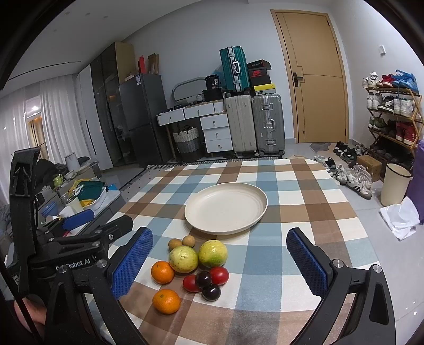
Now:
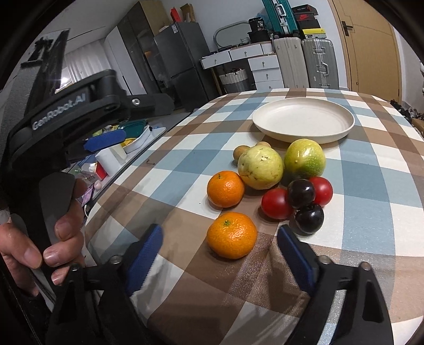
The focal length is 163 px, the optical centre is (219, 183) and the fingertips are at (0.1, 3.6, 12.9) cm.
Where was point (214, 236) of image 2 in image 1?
[155, 302]
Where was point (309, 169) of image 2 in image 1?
[212, 263]
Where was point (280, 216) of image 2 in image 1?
[195, 290]
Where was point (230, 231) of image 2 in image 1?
[163, 300]
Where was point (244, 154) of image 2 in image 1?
[171, 253]
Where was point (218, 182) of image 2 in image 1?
[157, 269]
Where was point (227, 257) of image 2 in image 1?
[164, 313]
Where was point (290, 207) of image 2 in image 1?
[198, 287]
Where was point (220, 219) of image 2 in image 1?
[158, 293]
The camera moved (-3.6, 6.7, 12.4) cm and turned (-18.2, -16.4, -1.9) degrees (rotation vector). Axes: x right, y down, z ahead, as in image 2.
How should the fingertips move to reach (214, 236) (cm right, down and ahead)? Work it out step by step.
In image 1: (155, 302)
Lens distortion: too large to triangulate
Depth by eye ~ 14.5 cm
Right of the camera ~ -0.5 cm
Down from the camera ~ 4.9 cm
Offset = (right, down, depth) - fingertips = (-0.5, 4.9, 14.5) - (0.1, 3.6, 12.9) = (-0.6, 1.3, 1.6) cm
Between the fingers? maybe
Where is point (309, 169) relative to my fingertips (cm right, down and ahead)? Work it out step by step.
In image 1: (212, 263)
Lens distortion: too large to triangulate
Depth by eye ~ 16.2 cm
Right of the camera ~ 10.1 cm
Down from the camera ~ -1.5 cm
Offset = (right, down, depth) - fingertips = (10.1, -1.5, 16.2) - (0.1, 3.6, 12.9) = (10.0, -5.1, 3.3) cm
Between the fingers? no
